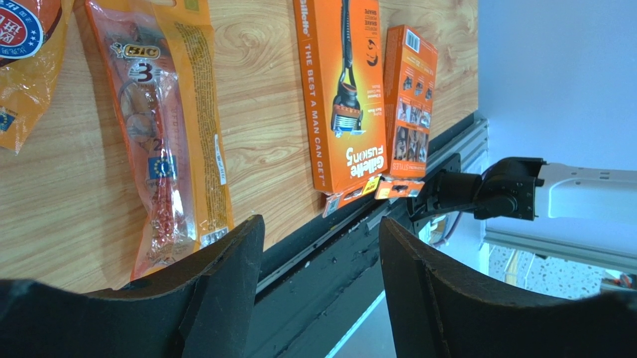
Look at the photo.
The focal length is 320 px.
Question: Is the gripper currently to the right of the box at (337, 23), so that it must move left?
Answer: no

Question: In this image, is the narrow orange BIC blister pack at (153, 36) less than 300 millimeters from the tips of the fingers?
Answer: yes

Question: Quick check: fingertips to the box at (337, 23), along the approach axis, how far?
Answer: Depth-wise, along the approach, the box at (337, 23) lies in front of the fingers by 205 millimeters.

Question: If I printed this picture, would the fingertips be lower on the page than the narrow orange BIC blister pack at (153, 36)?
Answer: Yes.

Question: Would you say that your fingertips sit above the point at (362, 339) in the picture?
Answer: Yes.

